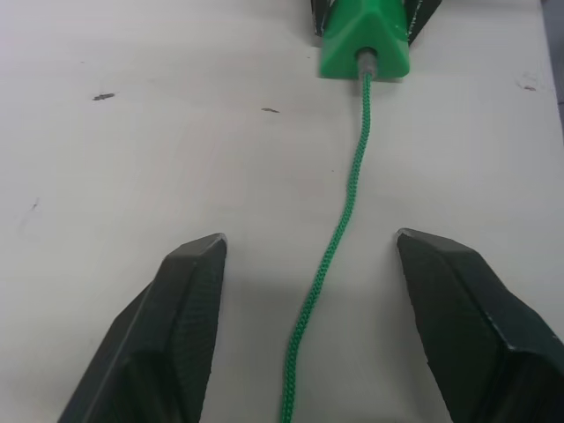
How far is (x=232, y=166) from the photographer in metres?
0.117

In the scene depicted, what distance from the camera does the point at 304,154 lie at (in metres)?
0.118

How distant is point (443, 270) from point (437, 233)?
0.037 metres

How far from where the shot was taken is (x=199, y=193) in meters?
0.113

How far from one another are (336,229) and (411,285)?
0.095ft

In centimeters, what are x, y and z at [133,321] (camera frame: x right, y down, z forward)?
(-2.6, 1.9, 6.0)

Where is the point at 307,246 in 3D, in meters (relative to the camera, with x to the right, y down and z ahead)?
(0.008, 0.011, 0.104)

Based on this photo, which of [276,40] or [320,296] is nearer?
[320,296]

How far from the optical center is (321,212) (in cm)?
10.8

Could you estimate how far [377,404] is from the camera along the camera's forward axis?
0.085m

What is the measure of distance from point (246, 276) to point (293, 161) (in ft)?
0.136

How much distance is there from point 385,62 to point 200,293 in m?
0.101

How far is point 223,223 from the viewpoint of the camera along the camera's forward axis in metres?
0.109

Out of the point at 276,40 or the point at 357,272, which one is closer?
the point at 357,272

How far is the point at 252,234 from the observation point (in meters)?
0.106

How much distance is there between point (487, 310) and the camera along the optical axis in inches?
2.34

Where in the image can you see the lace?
(339, 231)
